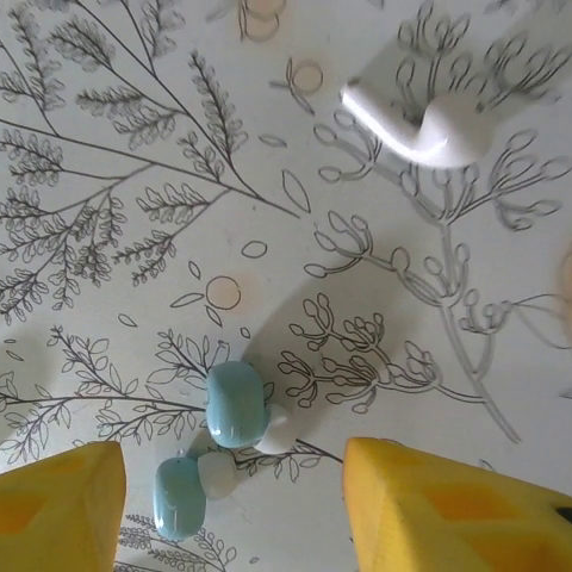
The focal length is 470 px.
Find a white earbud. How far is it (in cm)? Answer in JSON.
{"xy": [454, 136], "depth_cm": 9.2}
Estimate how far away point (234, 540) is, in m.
0.133
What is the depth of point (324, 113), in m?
0.107
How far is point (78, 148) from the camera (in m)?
0.120
